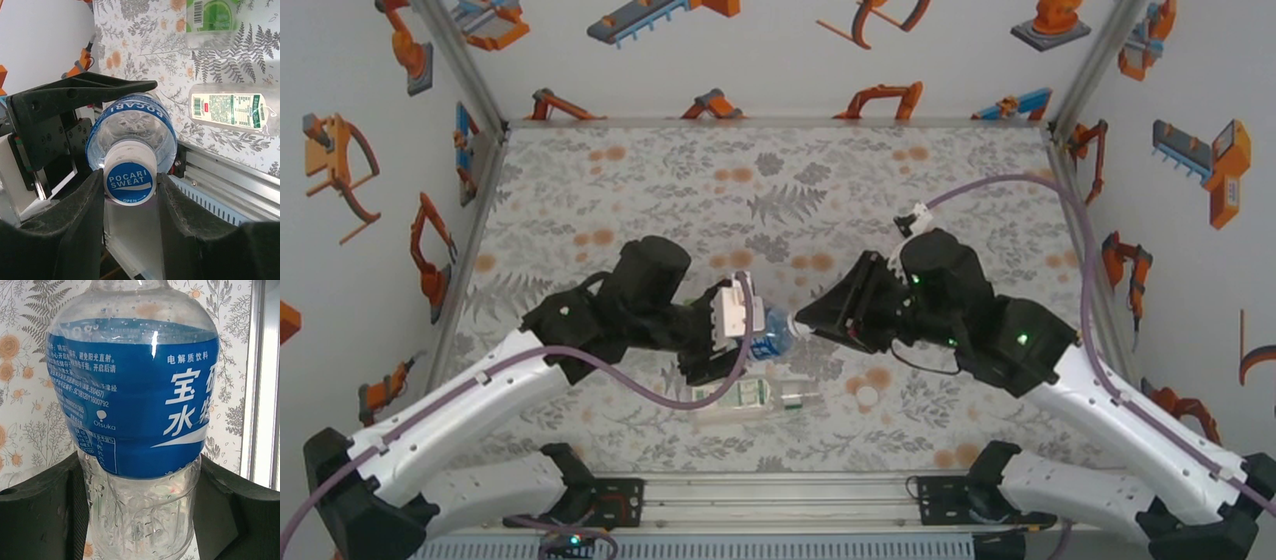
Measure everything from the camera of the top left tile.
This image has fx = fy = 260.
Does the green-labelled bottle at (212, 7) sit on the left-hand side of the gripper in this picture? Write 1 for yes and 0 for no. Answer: 0
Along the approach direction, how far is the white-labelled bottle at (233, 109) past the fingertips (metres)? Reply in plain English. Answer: The fingertips would draw level with the white-labelled bottle at (233, 109) after a forward move of 0.16 metres.
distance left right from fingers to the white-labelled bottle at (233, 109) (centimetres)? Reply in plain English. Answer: Lining my fingers up with the white-labelled bottle at (233, 109) takes a sideways move of 12 centimetres to the right.
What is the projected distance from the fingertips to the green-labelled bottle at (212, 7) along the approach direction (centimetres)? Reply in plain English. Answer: The approach-axis offset between the TCP and the green-labelled bottle at (212, 7) is 26 centimetres.
